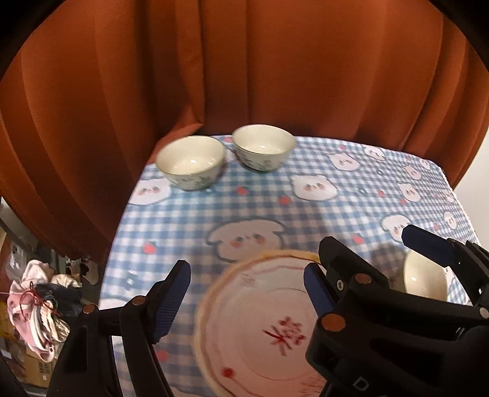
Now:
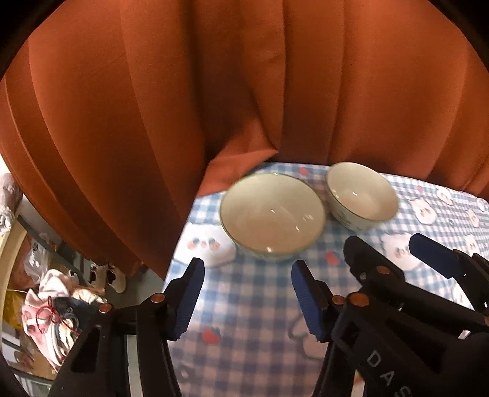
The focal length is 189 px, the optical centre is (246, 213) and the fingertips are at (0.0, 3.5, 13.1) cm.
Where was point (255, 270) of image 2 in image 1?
[183, 201]
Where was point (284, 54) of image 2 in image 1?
[202, 55]
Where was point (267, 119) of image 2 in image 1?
[194, 103]
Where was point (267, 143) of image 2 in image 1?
[195, 119]
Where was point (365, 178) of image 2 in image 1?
[267, 132]
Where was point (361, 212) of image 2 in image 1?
[261, 153]
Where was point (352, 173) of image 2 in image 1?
[256, 131]
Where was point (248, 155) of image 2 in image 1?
[182, 130]
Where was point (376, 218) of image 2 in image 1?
[272, 154]
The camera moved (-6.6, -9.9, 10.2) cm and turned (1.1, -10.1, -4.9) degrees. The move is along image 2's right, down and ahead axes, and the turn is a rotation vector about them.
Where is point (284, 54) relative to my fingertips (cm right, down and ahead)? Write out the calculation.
Match in image 1: (202, 55)
Lens distortion: too large to triangulate
Estimated depth ≈ 18.4 cm
Right of the camera ≈ 5.1 cm
Down from the camera ≈ -21.7 cm
From the fingertips = (right, down, depth) - fingertips = (5.1, -21.7, 18.4) - (0.0, 3.5, 13.1) = (5.1, -25.2, 5.3) cm
Would closing now pinch that exact spot? no
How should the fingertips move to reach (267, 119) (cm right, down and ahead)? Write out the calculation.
Match in image 1: (194, 103)
Lens distortion: too large to triangulate
Estimated depth ≈ 26.3 cm
Right of the camera ≈ 3.3 cm
Down from the camera ≈ -14.4 cm
From the fingertips = (right, down, depth) - fingertips = (3.3, -14.4, 26.3) - (0.0, 3.5, 13.1) = (3.3, -17.9, 13.2) cm
Would closing now pinch that exact spot? no
